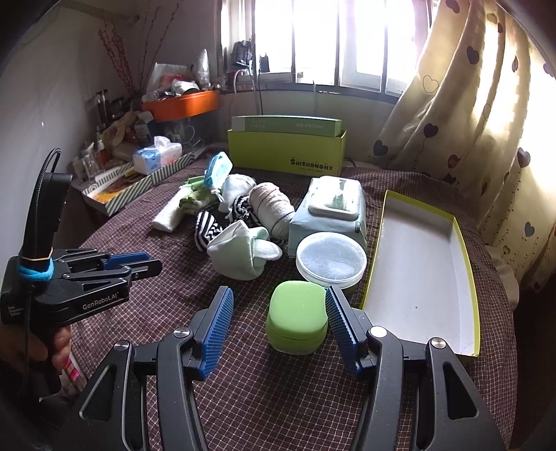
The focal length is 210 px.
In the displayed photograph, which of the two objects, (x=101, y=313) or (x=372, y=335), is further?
(x=101, y=313)

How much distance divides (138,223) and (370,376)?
420mm

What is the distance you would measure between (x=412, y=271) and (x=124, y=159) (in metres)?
0.912

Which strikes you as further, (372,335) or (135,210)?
(135,210)

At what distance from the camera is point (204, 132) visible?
703 millimetres

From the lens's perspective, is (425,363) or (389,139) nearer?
(425,363)

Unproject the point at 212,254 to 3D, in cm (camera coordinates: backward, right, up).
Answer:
(-23.8, -7.4, -2.1)

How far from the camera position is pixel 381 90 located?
45.6 centimetres

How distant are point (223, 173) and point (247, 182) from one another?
0.163 ft

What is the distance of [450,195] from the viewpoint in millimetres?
392

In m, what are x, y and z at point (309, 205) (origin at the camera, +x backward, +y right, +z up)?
(-0.263, 0.041, 0.038)

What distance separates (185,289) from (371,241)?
10.45 inches

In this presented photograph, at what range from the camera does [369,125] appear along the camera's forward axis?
0.524m

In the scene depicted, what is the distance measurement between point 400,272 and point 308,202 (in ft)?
0.512

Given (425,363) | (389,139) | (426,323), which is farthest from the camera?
(389,139)

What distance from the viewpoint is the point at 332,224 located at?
0.241m

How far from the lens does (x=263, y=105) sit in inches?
24.36

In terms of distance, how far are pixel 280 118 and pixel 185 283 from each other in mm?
371

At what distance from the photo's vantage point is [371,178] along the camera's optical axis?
40.6 centimetres

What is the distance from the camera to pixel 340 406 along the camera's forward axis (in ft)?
0.455

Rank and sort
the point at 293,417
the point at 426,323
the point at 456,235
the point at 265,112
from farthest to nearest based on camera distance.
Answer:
the point at 265,112, the point at 456,235, the point at 426,323, the point at 293,417

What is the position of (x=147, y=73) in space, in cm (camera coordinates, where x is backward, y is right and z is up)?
(-58.1, -54.8, 68.7)

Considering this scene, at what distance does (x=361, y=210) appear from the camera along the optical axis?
262mm
